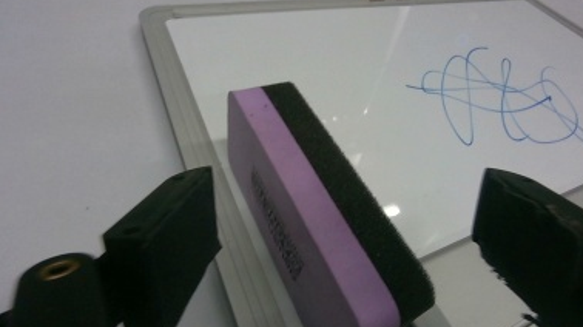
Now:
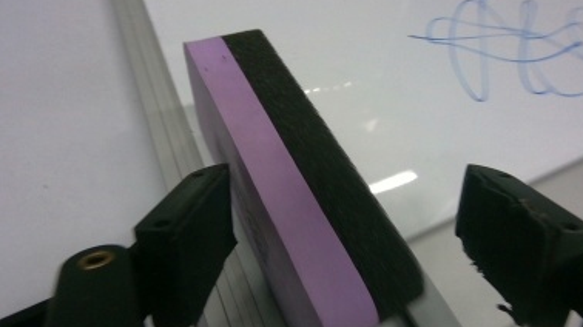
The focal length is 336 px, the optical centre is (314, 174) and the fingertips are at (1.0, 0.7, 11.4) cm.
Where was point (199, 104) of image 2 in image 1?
[234, 141]
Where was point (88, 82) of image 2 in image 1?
[123, 116]
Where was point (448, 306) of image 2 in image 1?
[447, 320]
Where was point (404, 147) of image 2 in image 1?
[403, 183]
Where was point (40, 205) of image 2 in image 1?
[82, 225]
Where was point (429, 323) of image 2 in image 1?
out of view
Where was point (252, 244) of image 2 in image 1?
[277, 263]
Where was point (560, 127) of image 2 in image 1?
[537, 169]
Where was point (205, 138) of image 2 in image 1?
[234, 169]
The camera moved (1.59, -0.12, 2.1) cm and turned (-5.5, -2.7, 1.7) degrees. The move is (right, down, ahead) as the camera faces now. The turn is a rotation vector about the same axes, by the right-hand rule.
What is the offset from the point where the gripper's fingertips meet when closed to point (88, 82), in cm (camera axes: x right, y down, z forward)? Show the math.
Same point in image 1: (123, 116)
Lens distortion: small
Corrected for the turn = (123, 116) rotated by (5.5, 2.7, -1.7) degrees = (138, 90)
Disparity in x = 138 - 88 = 50 px
Pixels from centre = 138 - 314 = -176 px
Depth = (focal length * move right - pixels from centre * move ahead) / disparity = (336 * 1.59 - (-176) * 2.1) / 50 = (534.24 - (-369.6)) / 50 = 903.84 / 50 = 18.1 cm
Right of the camera = (x - centre x) * depth / focal length = (88 - 314) * 18.1 / 336 = -12.2 cm
Down from the camera = (y - centre y) * depth / focal length = (82 - 174) * 18.1 / 336 = -5.0 cm
From the fingertips = (right, down, depth) - fingertips = (-12.2, -5.0, 18.1) - (1.0, 0.7, 11.4) = (-13.2, -5.7, 6.7) cm
Between the fingers? no
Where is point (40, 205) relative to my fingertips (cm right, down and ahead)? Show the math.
Same point in image 1: (82, 225)
Lens distortion: small
Corrected for the turn = (82, 225) rotated by (5.5, 2.7, -1.7) degrees = (108, 198)
Disparity in x = 108 - 40 = 68 px
Pixels from centre = 108 - 314 = -206 px
Depth = (focal length * move right - pixels from centre * move ahead) / disparity = (336 * 1.59 - (-206) * 2.1) / 68 = (534.24 - (-432.6)) / 68 = 966.84 / 68 = 14.2 cm
Right of the camera = (x - centre x) * depth / focal length = (40 - 314) * 14.2 / 336 = -11.6 cm
Down from the camera = (y - centre y) * depth / focal length = (205 - 174) * 14.2 / 336 = 1.3 cm
From the fingertips = (right, down, depth) - fingertips = (-11.6, 1.3, 14.2) - (1.0, 0.7, 11.4) = (-12.6, 0.6, 2.8) cm
Between the fingers? no
